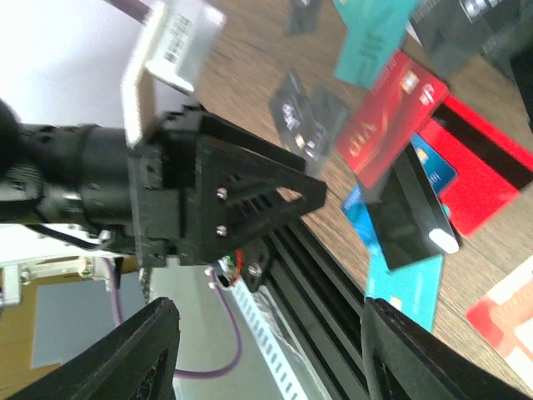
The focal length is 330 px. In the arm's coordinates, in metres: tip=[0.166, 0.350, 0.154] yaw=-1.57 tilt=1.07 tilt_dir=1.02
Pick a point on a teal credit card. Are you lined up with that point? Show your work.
Teal credit card: at (410, 287)
Spot straight below the gripper: (500, 270)
Error right in the picture ≈ -0.053 m
Error up in the picture ≈ -0.019 m
Picture right, in the arm's axes = (cos(yaw), sin(yaw)) = (cos(-1.57), sin(-1.57)) = (0.001, -1.000)
Picture up, in the arm's axes = (-sin(yaw), cos(yaw)) = (1.000, 0.001)
Move = error right · picture right + error up · picture up = -0.053 · (0.001, -1.000) + (-0.019) · (1.000, 0.001) = (-0.019, 0.053) m
New position = tip + move = (0.166, 0.350) + (-0.019, 0.053) = (0.147, 0.403) m
Distance to move = √((-0.019)² + 0.053²) = 0.056 m
Lined up (within 0.02 m)? 0.056 ≥ 0.02, so no
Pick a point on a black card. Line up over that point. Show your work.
Black card: at (302, 17)
Spot straight below the gripper: (500, 270)
Error right in the picture ≈ -0.159 m
Error up in the picture ≈ 0.220 m
Picture right, in the arm's axes = (cos(yaw), sin(yaw)) = (cos(-1.57), sin(-1.57)) = (0.001, -1.000)
Picture up, in the arm's axes = (-sin(yaw), cos(yaw)) = (1.000, 0.001)
Move = error right · picture right + error up · picture up = -0.159 · (0.001, -1.000) + 0.220 · (1.000, 0.001) = (0.220, 0.159) m
New position = tip + move = (0.166, 0.350) + (0.220, 0.159) = (0.386, 0.509) m
Distance to move = √(0.220² + 0.159²) = 0.271 m
Lined up before the move (within 0.02 m)? 0.271 ≥ 0.02, so no
